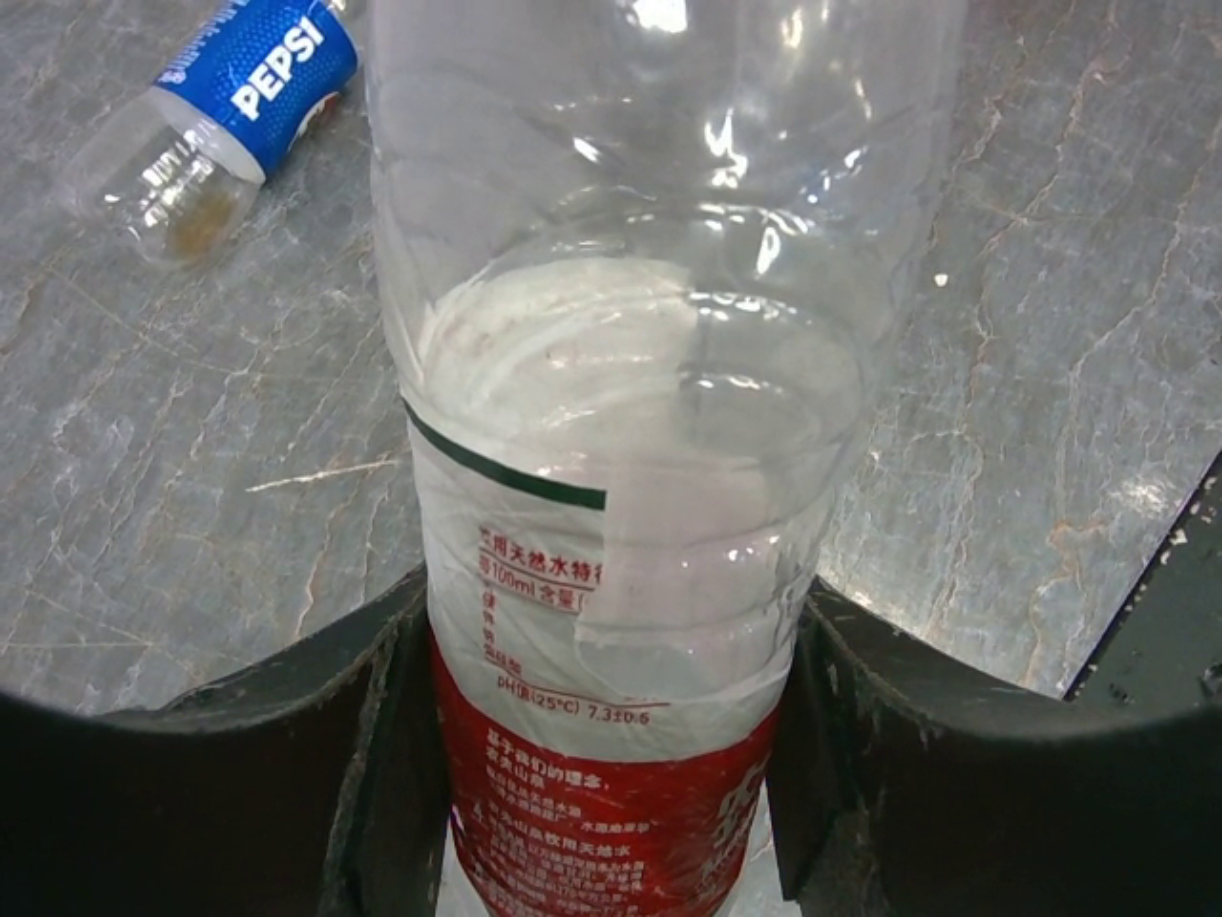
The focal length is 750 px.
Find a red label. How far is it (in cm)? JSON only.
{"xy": [562, 835], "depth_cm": 9.2}
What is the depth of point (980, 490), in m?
0.34
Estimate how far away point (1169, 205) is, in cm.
37.9
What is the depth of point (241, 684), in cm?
8.1
